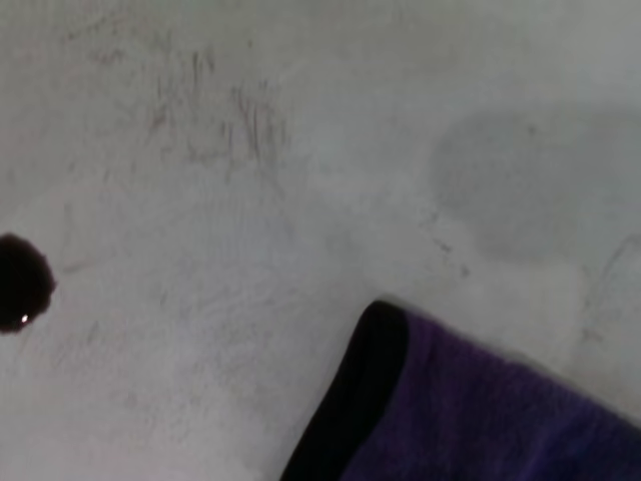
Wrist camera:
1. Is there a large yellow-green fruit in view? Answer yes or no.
no
2. Can you tell how far the stain near x=21, y=280 is from the camera? I need it in meters.
0.185 m
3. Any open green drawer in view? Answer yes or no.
no
